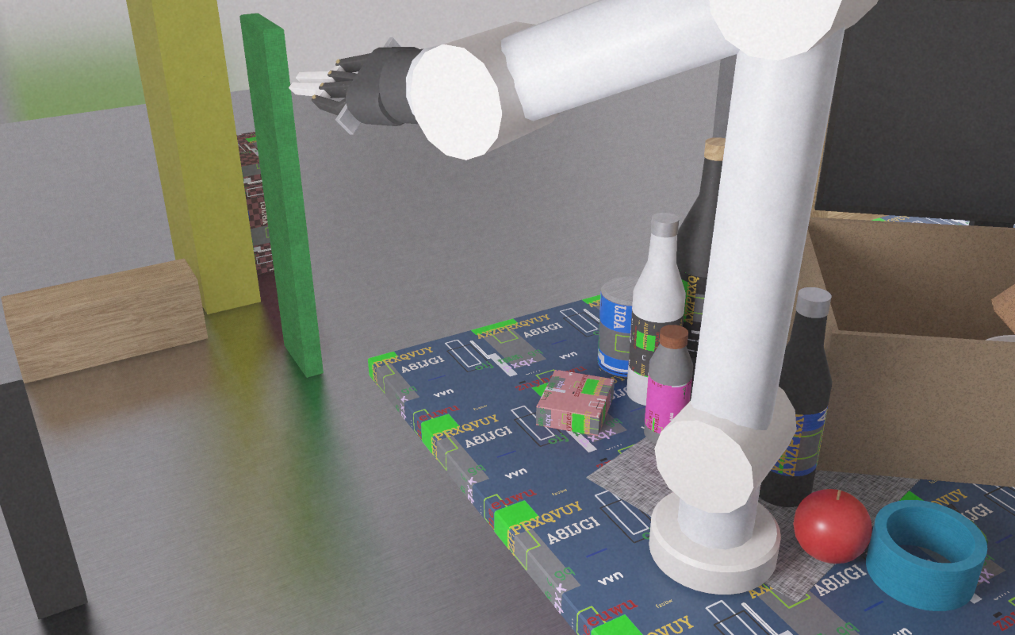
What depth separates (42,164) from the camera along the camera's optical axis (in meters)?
4.160

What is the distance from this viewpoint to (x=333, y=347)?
2794 mm

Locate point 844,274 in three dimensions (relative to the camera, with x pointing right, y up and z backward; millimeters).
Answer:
(436, 56, -1238)

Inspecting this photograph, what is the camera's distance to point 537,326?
4.329 feet

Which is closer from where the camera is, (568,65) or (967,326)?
(568,65)

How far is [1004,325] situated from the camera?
4.066 feet

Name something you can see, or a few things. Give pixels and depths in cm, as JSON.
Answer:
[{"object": "box", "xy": [575, 402], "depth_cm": 110.8}]

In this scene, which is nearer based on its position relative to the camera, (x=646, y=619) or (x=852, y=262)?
(x=646, y=619)

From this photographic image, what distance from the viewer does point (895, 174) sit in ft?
4.646

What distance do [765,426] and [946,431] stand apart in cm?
28.6

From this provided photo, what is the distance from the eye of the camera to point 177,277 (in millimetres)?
2745

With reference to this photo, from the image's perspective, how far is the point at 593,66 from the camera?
2.368 feet

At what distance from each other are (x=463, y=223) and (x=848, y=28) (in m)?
2.337

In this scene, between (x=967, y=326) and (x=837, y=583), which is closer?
(x=837, y=583)

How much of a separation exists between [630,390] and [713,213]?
0.767 ft

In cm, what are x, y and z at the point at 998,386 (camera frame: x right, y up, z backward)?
(49.1, -6.9, -95.9)

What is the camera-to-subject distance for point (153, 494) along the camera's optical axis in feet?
7.265

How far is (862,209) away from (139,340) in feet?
6.735
